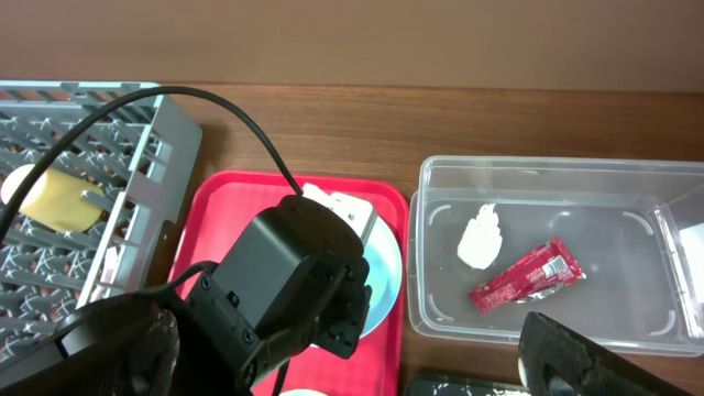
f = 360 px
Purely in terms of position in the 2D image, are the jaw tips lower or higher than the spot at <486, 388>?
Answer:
higher
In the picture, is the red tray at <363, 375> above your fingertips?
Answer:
no
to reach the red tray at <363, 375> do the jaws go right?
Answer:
yes
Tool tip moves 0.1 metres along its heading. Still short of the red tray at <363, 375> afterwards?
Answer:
yes
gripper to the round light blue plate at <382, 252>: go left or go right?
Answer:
right
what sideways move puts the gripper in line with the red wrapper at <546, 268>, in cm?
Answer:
22.9 right
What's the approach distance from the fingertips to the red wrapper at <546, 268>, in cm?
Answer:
27.3
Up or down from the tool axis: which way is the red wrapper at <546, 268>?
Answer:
down
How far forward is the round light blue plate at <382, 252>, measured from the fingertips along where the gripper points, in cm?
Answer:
30.9
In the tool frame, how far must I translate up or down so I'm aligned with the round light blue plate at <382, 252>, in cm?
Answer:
18.0 down
